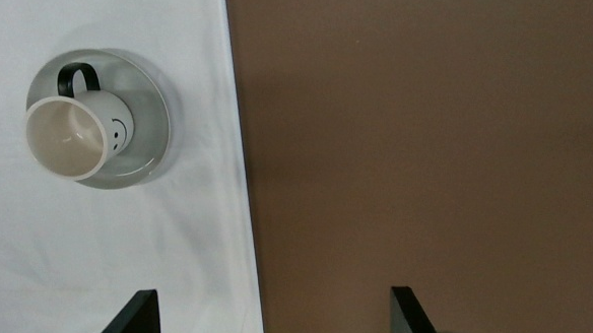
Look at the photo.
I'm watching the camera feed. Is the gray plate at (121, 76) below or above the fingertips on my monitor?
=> The gray plate at (121, 76) appears above the fingertips in the photo.
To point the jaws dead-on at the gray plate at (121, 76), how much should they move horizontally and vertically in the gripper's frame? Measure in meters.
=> To center the gray plate at (121, 76) on the tool axis, the gripper moves 0.21 meters left and 0.12 meters up.
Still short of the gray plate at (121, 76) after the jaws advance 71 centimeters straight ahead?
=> no
